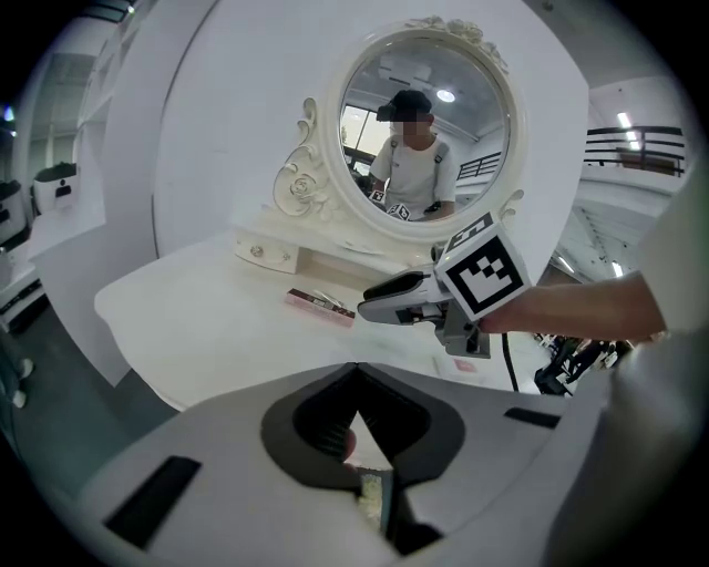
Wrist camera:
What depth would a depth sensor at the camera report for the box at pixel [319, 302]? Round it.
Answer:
29 centimetres
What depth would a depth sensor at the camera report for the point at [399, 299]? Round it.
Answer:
18 centimetres
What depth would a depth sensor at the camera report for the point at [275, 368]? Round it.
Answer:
18 centimetres
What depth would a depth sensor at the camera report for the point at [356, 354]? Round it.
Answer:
24 centimetres
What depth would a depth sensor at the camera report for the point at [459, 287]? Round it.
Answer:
13 centimetres
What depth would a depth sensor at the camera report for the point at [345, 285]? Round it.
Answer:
41 centimetres
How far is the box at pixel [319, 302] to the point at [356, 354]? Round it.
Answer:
11 centimetres
